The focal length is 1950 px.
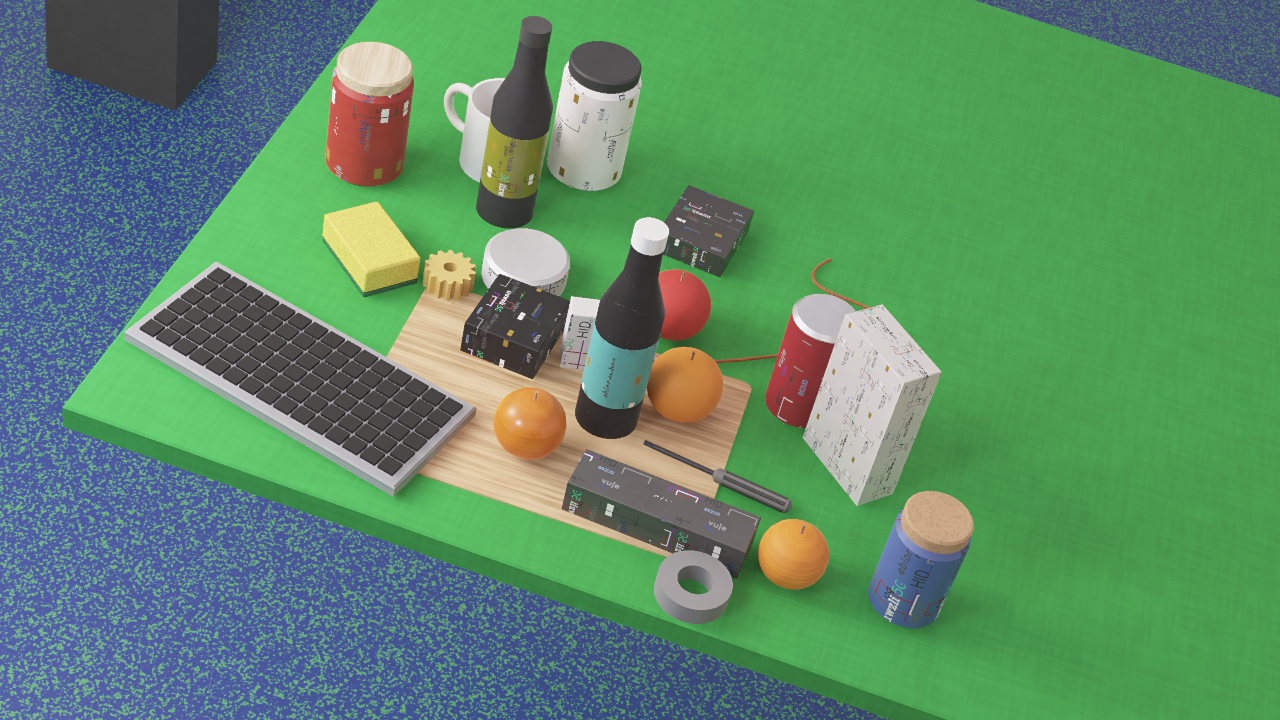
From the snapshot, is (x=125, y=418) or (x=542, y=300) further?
(x=542, y=300)

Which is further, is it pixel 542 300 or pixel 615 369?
pixel 542 300

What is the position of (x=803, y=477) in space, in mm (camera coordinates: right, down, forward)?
(153, 110, 1823)

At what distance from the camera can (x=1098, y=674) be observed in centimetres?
171.4

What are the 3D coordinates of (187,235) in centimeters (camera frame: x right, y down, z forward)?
(-71.6, -19.7, 309.0)

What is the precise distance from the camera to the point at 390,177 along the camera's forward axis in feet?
6.59

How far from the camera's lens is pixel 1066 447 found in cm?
191.9

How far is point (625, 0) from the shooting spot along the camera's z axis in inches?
92.48

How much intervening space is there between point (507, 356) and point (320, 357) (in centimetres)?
17.5

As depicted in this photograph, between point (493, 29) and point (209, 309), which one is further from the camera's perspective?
point (493, 29)

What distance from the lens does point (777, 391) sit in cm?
185.2

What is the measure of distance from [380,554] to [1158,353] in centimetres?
114.3

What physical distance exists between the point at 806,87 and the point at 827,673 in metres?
0.86

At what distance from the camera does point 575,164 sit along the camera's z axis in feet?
6.70

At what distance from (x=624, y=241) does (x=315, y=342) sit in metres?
0.37

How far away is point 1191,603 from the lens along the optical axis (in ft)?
5.89

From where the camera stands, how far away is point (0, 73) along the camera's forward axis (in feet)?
10.81

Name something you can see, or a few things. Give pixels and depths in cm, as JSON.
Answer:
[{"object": "screwdriver", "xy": [734, 482], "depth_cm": 178.1}, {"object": "gear", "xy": [449, 275], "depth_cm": 189.9}]
